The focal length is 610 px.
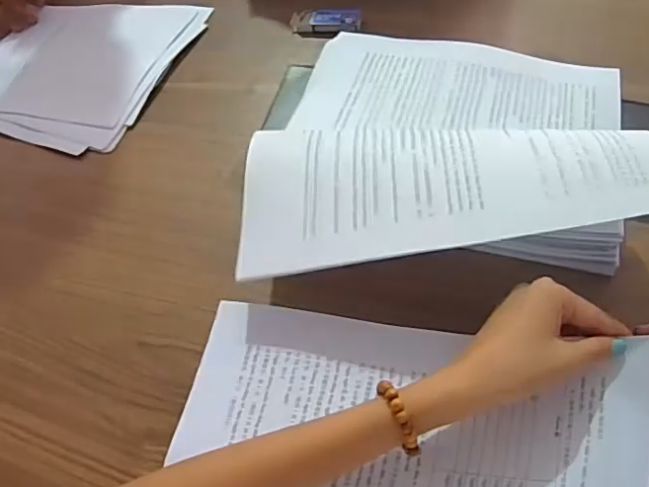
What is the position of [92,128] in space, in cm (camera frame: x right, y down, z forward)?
(-24.5, -12.3, 61.0)

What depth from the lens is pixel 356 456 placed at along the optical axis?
304mm

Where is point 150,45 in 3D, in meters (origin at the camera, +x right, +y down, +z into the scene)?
(-0.201, -0.234, 0.673)

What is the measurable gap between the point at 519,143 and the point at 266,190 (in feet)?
0.582

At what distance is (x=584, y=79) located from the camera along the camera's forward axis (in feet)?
1.782

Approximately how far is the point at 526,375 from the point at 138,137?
17.69 inches

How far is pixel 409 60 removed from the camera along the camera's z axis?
0.576 m

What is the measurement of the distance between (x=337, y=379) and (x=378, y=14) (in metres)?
0.448

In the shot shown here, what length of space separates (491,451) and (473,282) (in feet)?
0.489

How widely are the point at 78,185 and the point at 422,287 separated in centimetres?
35.3

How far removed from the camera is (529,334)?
0.320m

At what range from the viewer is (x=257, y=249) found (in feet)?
1.319

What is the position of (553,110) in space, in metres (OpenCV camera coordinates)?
(0.215, -0.119, 0.529)

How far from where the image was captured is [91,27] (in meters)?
0.723

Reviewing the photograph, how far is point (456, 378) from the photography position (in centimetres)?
31.3

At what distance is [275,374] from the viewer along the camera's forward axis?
388 mm

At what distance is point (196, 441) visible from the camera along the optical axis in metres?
0.368
